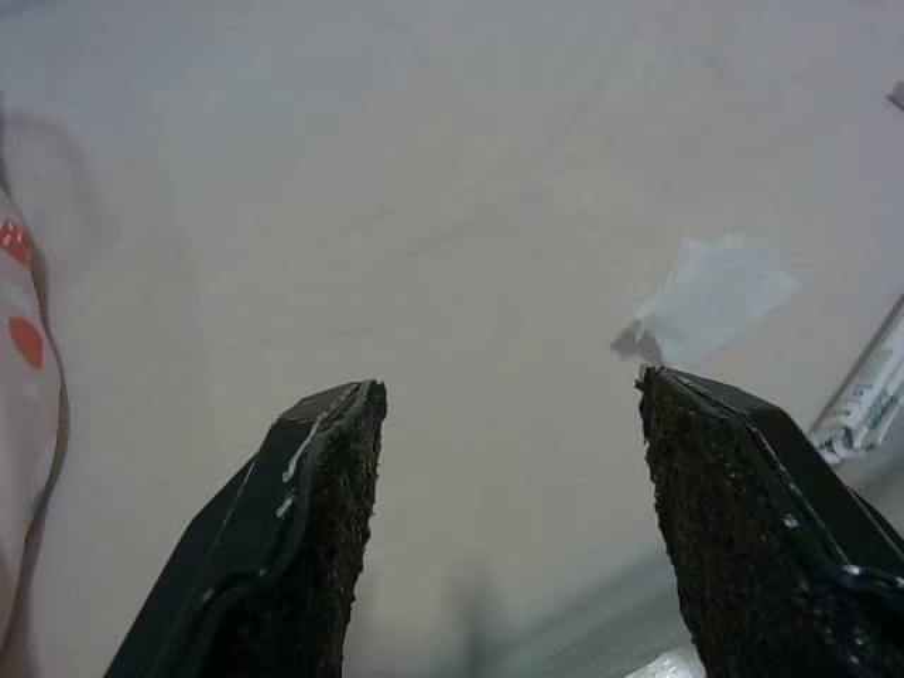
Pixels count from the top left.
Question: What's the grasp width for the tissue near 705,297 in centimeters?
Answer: Close to 5.8 cm.

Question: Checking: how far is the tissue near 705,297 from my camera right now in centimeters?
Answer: It's about 34.3 cm away.

